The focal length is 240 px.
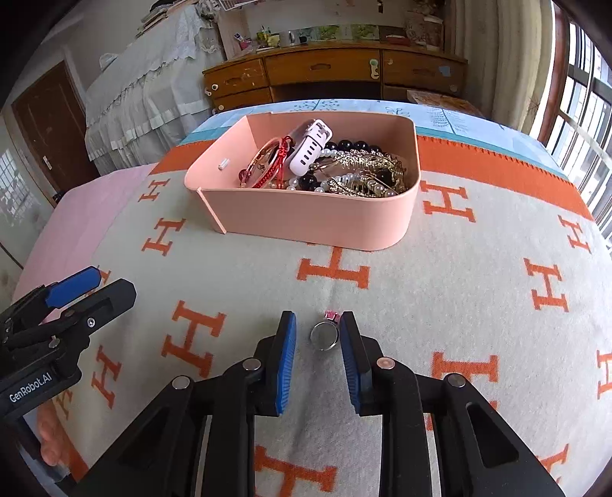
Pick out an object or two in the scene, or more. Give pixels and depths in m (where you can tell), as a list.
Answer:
- wooden desk (325, 73): 0.730 m
- ring (325, 335)
- pink box (306, 218): 0.143 m
- white watch strap (308, 147): 0.165 m

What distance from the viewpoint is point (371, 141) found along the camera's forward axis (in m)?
0.204

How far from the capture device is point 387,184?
166mm

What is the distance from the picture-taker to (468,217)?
15.9 centimetres

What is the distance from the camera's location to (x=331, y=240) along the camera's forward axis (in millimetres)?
155

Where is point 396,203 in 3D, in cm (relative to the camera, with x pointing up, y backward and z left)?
(3.2, -11.8, -4.3)

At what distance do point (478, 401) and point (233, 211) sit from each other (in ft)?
0.561

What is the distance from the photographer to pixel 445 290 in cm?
13.1

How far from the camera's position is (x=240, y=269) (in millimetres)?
161

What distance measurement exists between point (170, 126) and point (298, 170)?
1324mm

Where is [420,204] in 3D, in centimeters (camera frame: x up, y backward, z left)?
(4.8, -17.2, -8.4)

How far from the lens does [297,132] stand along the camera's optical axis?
203mm

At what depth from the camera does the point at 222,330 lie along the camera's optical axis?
137 mm

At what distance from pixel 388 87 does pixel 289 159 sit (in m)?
0.894

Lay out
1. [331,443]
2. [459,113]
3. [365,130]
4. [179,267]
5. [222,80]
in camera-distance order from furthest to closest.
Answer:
[222,80]
[459,113]
[365,130]
[179,267]
[331,443]

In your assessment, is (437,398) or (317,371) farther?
(317,371)

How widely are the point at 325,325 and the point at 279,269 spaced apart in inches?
1.99

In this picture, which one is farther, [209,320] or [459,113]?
[459,113]
